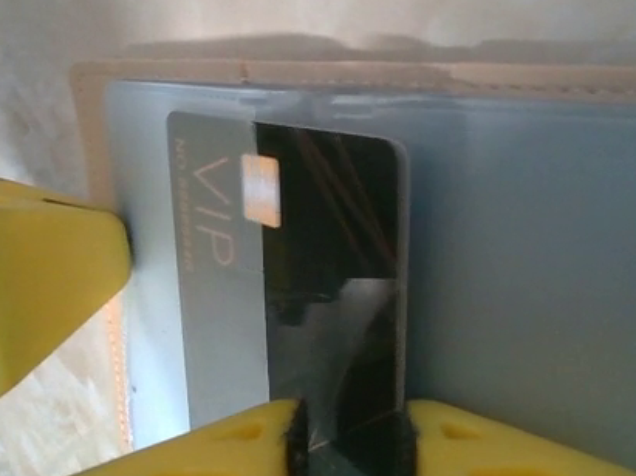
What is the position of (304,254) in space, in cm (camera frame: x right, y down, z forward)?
(-0.2, 0.3, 10.7)

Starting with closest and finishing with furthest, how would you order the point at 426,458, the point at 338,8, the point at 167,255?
the point at 426,458 < the point at 338,8 < the point at 167,255

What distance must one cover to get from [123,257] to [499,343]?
3.64 inches

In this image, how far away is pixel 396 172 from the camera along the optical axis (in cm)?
8.7

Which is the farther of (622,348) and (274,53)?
(274,53)

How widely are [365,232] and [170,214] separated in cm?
5.9

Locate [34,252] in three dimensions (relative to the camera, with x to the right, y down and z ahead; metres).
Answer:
(-0.052, 0.003, 0.115)

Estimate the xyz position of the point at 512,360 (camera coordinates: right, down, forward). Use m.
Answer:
(0.029, 0.018, 0.089)

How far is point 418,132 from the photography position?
0.291ft

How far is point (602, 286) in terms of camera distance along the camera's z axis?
0.077 metres

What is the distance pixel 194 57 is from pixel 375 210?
0.174 ft

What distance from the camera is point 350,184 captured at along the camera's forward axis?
9.5 cm

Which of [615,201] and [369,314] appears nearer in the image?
[615,201]

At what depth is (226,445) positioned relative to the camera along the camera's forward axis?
7.7cm

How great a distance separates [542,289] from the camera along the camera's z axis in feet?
0.272

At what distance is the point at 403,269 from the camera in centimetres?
9.2

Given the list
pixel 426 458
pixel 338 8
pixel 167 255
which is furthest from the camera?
pixel 167 255

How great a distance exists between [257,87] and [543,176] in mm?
54

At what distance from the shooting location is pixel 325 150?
0.097 metres

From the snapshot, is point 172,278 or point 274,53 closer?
point 274,53

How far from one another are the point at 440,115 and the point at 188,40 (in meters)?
0.058

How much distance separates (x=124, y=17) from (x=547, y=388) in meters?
0.111

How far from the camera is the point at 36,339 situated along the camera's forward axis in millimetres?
117
